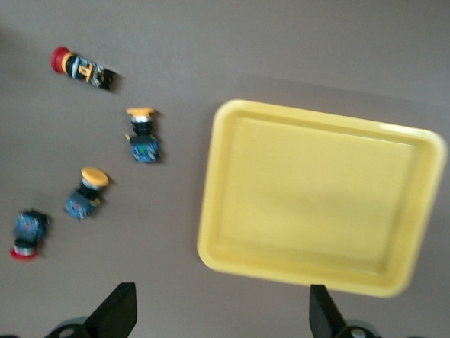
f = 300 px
If the empty yellow tray at pixel (323, 121) were picked up and set down at the red cap at pixel (82, 68), it would have traveled across the image to the left.
best vertical move in the frame to get away from the red cap at pixel (82, 68): down
Along the image's vertical axis, the red cap at pixel (82, 68) is displaced from the empty yellow tray at pixel (323, 121) in this direction: up.
